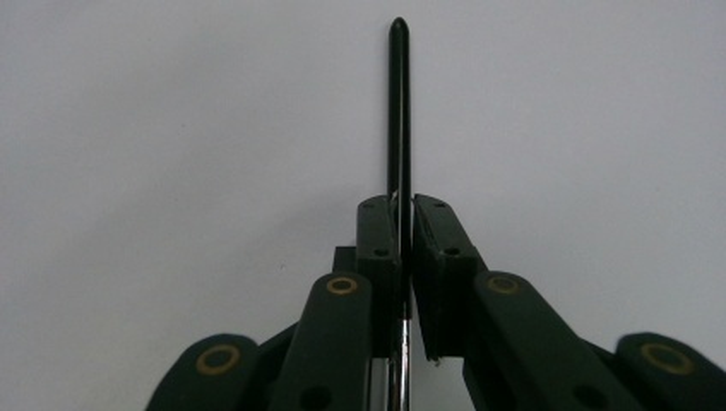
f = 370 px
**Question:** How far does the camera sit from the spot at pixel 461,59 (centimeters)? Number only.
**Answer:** 13.2

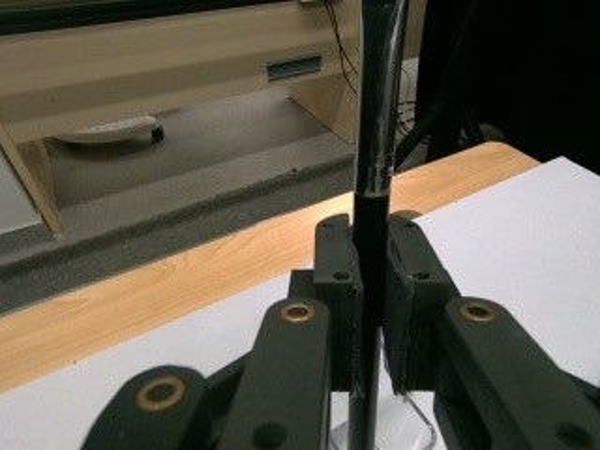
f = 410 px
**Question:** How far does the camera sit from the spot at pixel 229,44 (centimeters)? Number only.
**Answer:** 127.2

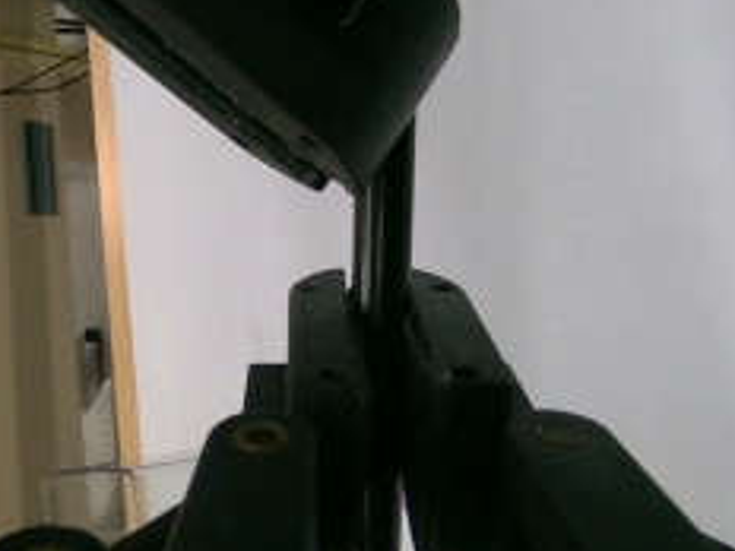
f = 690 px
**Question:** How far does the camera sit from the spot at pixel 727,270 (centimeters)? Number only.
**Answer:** 17.1

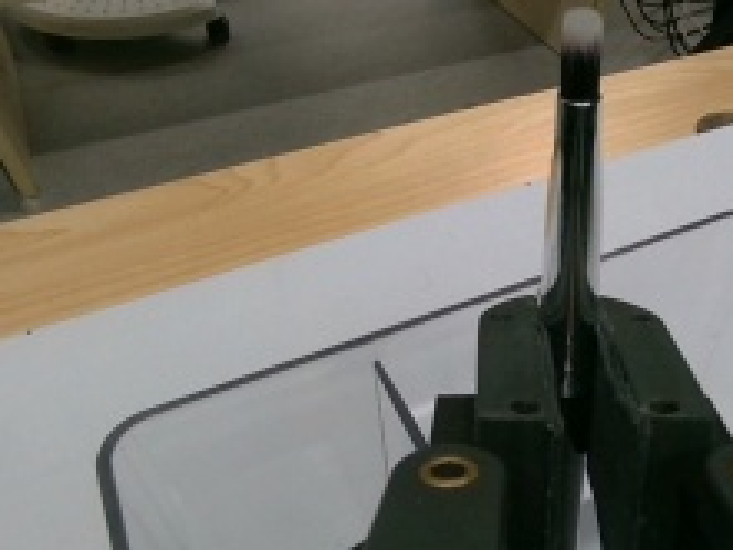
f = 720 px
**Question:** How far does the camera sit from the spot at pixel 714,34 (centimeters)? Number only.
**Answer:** 132.3

